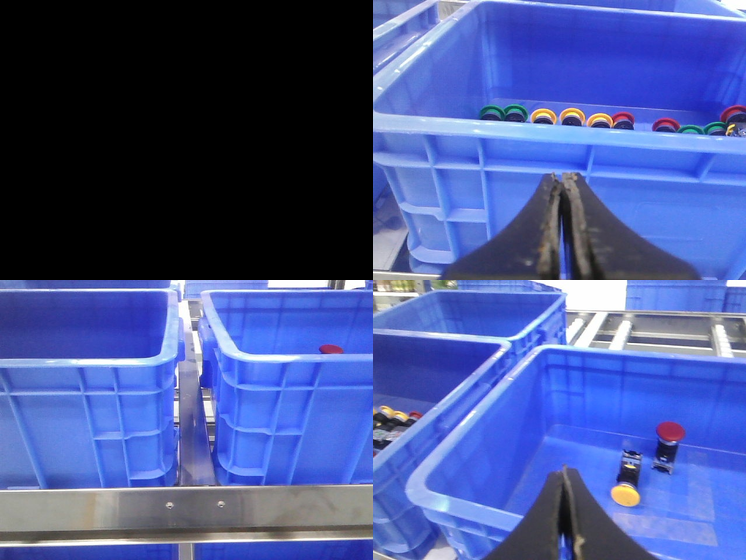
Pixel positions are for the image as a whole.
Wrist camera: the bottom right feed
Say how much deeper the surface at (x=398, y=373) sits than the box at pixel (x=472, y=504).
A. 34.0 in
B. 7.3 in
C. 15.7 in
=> C
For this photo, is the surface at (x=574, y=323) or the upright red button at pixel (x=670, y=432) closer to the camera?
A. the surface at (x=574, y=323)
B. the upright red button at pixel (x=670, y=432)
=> B
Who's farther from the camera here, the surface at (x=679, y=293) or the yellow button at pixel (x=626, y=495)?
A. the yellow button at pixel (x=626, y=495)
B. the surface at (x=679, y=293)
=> B
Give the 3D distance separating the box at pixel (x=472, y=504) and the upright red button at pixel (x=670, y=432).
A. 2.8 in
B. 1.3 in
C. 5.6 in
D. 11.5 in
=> D
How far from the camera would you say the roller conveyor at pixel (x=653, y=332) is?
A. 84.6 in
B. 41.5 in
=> B
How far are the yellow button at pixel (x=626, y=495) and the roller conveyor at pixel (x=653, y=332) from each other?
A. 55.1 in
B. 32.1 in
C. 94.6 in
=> B
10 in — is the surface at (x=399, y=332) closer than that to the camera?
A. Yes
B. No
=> B
